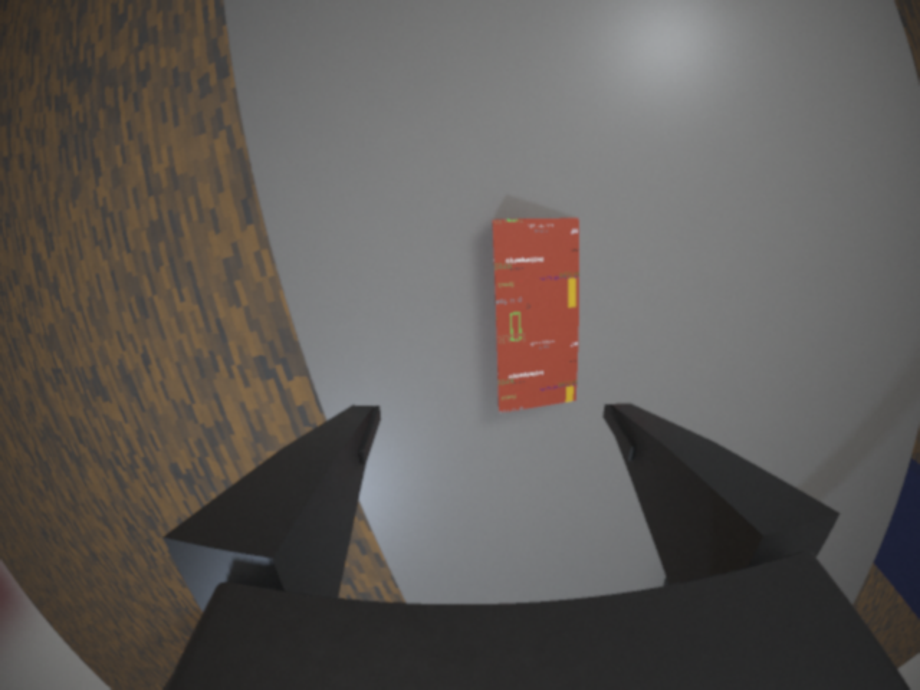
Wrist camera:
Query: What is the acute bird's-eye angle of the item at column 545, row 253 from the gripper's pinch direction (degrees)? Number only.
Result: 87
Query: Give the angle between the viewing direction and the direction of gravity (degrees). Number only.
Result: 18
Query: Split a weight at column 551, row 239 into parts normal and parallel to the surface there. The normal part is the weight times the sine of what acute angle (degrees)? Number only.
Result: 75
